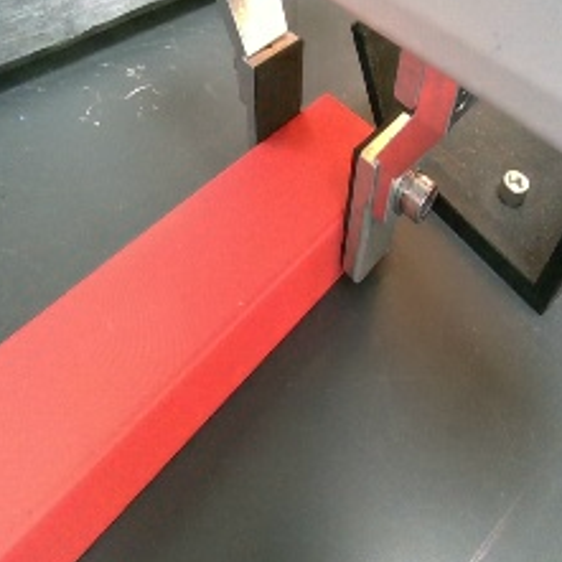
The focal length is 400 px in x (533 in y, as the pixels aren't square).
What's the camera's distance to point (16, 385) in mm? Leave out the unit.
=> 105
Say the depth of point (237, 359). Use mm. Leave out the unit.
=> 122
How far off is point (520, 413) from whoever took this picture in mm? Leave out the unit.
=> 120
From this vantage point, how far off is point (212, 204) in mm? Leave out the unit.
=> 134
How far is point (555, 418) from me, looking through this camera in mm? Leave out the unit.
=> 118
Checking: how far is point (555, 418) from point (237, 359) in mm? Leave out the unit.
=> 98
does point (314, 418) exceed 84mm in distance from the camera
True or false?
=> true
